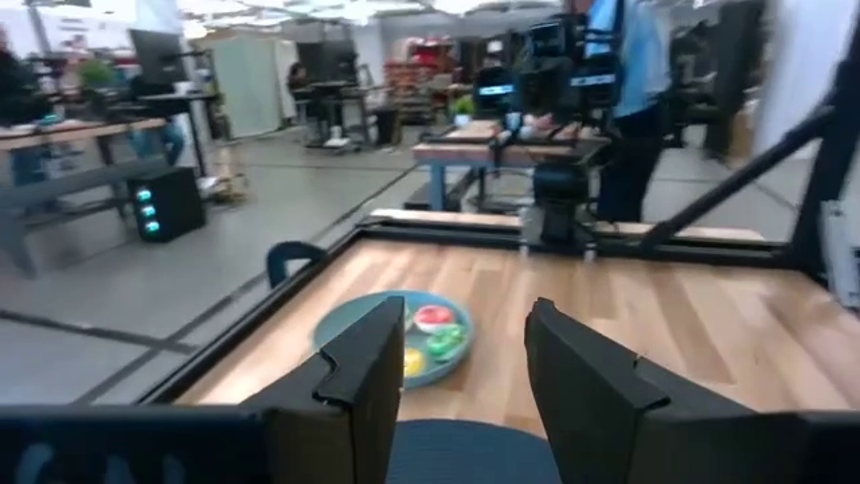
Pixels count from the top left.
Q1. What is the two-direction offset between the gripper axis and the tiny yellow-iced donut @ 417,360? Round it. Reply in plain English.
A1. In gripper coordinates, pointing the fingers straight at the tiny yellow-iced donut @ 417,360 calls for a shift of 3 centimeters left and 22 centimeters down.

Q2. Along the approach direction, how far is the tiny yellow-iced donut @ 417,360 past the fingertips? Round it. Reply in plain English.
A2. The approach-axis offset between the TCP and the tiny yellow-iced donut @ 417,360 is 30 centimeters.

